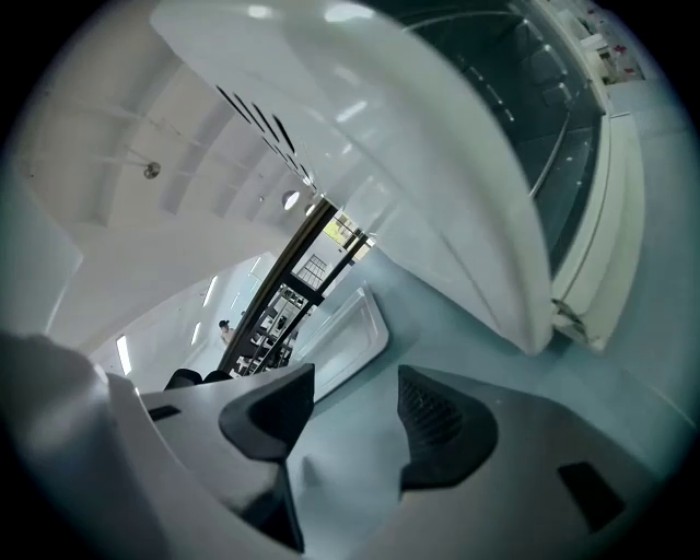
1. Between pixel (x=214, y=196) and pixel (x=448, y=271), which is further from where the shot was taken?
pixel (x=214, y=196)
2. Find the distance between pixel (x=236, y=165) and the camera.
about 258.3 cm
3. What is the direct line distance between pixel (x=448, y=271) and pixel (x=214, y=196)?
about 439.4 cm
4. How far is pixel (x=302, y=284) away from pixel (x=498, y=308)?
about 75.1 cm
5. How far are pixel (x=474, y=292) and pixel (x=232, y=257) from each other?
about 421.9 cm
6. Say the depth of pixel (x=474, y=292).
about 7.7 cm
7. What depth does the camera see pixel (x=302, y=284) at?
about 74.9 cm
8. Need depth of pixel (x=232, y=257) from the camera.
about 318.6 cm
